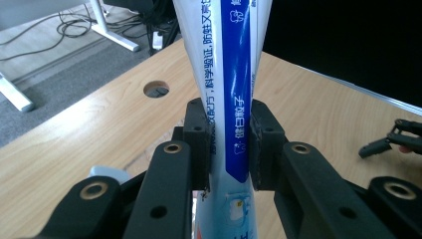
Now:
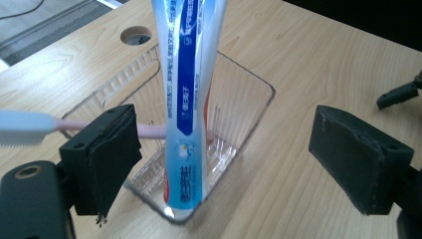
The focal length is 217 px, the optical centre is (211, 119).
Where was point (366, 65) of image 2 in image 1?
[351, 117]
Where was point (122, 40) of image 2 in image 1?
[145, 92]
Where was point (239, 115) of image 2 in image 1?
hidden
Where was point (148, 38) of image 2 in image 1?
[167, 91]
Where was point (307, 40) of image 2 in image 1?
[300, 94]
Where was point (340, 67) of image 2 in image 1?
[329, 119]
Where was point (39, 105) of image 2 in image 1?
[77, 150]
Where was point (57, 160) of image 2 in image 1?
hidden
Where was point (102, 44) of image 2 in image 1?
[128, 96]
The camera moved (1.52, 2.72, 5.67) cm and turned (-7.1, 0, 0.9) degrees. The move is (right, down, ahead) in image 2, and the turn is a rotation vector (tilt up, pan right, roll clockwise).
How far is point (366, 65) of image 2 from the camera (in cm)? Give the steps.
Match in image 1: (351, 117)
Lens distortion: small
Without the rotation = (351, 117) rotated by (7.1, 0, -0.9) degrees = (352, 88)
Disparity in y = 88 − 65 = 23 px
Pixels from centre = 88 − 119 = -31 px
Depth = (focal length × move down − pixels from centre × move ahead) ÷ disparity = (217 × 2.72 − (-31) × 5.67) ÷ 23 = (590.24 − (-175.77)) ÷ 23 = 766.01 ÷ 23 = 33.3 cm
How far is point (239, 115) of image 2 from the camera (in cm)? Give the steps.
Match in image 1: hidden, so can't triangulate
Depth by eye ≈ 20.1 cm
